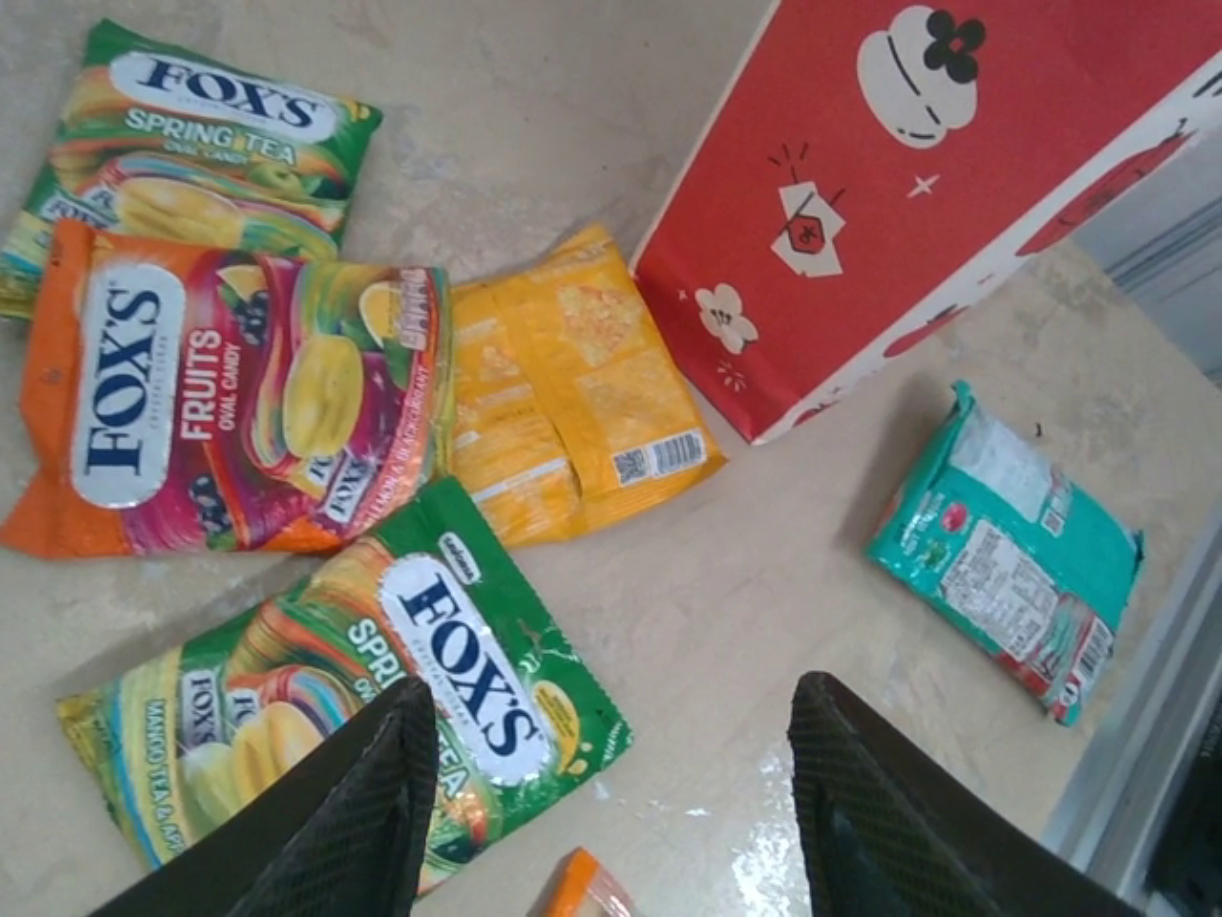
Trading the positions of the green packet @ (986,533) and the orange-yellow packet @ (579,428), which of them, the green packet @ (986,533) or the orange-yellow packet @ (579,428), moves to the right?
the orange-yellow packet
If this photo were printed on thin paper and held up to a light, would the orange-yellow packet @ (579,428) look to the left or right of the green packet @ (986,533) when seen from the back?
right
To make the centring error on the green candy bag @ (184,148) worse, should the camera be rotated right or left?
right
